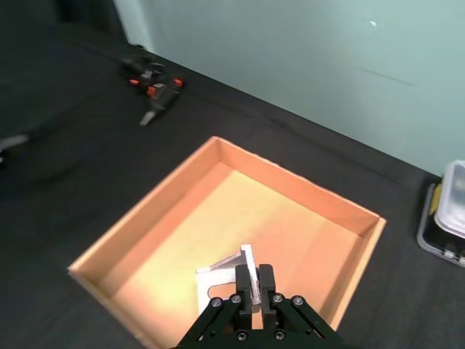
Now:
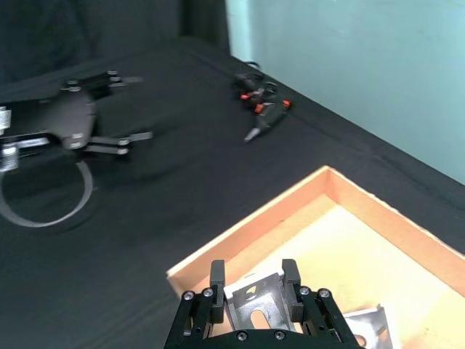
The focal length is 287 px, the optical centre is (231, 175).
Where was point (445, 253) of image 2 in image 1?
[317, 192]
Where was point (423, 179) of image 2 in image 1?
[304, 133]
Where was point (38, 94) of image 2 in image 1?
out of view
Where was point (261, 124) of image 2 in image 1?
[155, 107]
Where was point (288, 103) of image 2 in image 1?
[180, 82]
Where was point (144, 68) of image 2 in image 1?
[21, 64]
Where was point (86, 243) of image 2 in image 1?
out of view
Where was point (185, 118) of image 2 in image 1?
[76, 112]
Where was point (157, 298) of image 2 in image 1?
[68, 297]
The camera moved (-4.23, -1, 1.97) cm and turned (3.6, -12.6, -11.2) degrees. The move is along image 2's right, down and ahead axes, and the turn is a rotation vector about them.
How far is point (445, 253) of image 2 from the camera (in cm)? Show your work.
In image 1: (317, 192)
Lens distortion: small
Corrected for the turn = (317, 192) rotated by (-3.6, 12.6, 11.2) degrees = (385, 237)
Parallax in x = 385 - 445 = -60 px
Pixels from centre = 385 - 231 = 154 px
Depth = (focal length * move right - pixels from centre * move ahead) / parallax = (287 * (-4.23) - 154 * 1.97) / (-60) = (-1214.01 - 303.38) / (-60) = -1517.39 / (-60) = 25.3 cm
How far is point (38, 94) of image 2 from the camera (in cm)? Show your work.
In image 1: out of view, so can't triangulate
Estimated depth ≈ 54.9 cm
